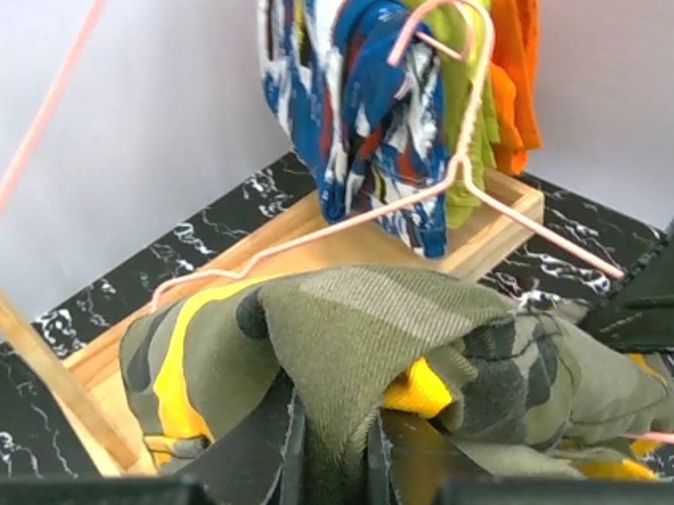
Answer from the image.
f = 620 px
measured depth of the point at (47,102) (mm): 698
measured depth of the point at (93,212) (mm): 820
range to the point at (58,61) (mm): 711
